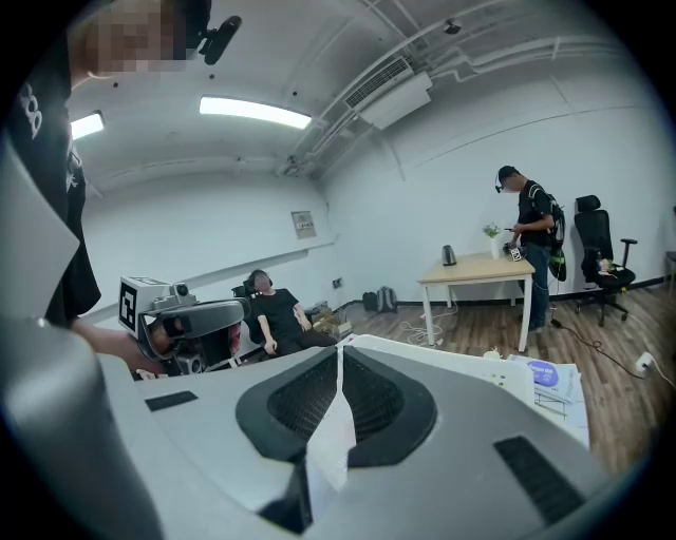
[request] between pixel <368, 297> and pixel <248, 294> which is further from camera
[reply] Pixel <368, 297>.
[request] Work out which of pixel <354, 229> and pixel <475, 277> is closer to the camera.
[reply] Pixel <475, 277>.
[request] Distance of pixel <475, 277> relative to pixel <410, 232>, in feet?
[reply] 4.6 ft.
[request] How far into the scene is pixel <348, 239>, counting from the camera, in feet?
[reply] 10.6 ft.
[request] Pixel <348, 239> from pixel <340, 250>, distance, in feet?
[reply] 1.1 ft.
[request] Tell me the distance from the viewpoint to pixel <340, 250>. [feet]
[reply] 11.3 ft.
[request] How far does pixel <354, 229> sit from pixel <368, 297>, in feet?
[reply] 4.4 ft.
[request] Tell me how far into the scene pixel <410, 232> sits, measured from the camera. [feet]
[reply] 7.6 ft.
